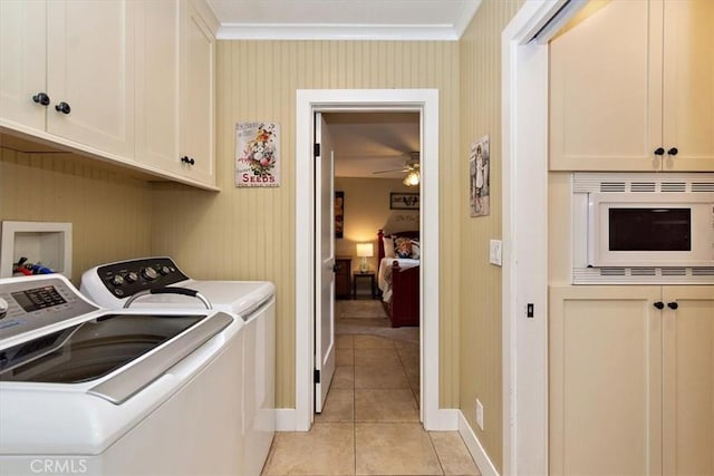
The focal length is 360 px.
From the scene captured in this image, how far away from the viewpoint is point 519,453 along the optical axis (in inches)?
56.7

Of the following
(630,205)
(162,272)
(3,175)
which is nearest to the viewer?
(3,175)

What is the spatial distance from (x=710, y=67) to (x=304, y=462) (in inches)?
101

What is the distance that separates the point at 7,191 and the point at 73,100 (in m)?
0.46

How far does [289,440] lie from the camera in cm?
207

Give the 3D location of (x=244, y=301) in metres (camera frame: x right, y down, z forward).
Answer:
(-0.48, 0.27, 1.56)

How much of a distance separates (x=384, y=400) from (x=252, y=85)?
7.42 ft

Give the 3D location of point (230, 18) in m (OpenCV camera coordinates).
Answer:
(-0.73, -1.26, 2.08)

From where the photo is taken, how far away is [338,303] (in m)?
5.94

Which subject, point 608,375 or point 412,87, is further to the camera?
point 412,87

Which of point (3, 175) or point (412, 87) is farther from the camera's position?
point (412, 87)

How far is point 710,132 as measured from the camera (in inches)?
58.2

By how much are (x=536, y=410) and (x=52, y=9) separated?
6.79 feet

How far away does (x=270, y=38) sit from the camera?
217 centimetres

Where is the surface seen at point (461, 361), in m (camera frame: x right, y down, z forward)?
(0.63, 0.74, 2.17)

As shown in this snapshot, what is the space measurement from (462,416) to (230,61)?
99.0 inches

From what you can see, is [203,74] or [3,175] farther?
[203,74]

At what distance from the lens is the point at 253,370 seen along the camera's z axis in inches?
65.1

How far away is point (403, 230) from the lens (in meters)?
6.95

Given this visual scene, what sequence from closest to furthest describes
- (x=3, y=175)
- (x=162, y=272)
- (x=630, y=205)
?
(x=3, y=175) < (x=630, y=205) < (x=162, y=272)

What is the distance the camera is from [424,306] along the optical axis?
7.22 feet

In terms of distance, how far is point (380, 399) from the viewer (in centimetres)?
258

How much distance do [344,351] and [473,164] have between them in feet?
7.92
